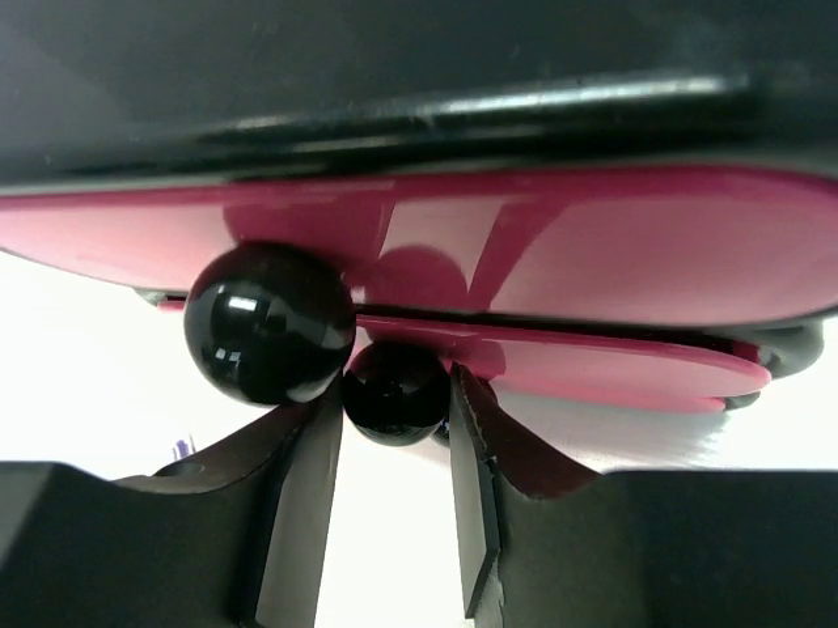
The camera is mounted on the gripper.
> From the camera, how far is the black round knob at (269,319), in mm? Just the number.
83
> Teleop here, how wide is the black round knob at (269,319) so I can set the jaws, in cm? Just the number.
2.9
